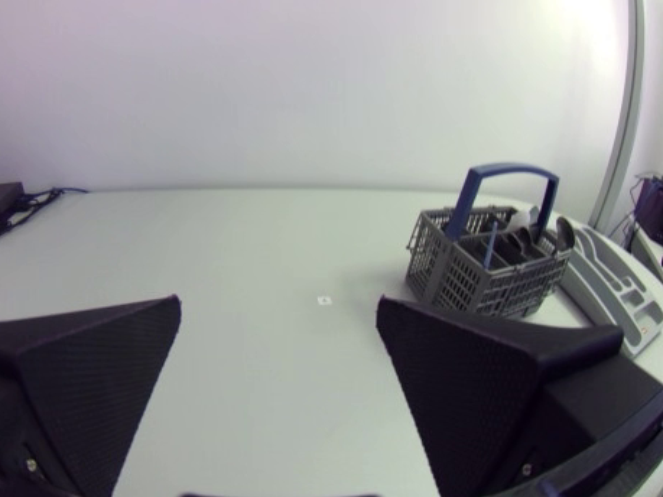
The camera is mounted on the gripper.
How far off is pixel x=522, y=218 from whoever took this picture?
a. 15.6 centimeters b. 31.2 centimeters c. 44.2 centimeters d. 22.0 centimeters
c
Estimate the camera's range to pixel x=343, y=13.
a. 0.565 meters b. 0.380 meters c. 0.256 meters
a
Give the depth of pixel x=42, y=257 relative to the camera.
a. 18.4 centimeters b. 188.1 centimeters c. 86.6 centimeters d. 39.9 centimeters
d
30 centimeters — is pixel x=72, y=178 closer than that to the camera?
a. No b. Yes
a
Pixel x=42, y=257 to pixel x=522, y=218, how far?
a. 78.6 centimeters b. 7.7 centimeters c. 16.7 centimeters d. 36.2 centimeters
a
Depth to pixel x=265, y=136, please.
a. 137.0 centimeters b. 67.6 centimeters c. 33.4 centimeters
b
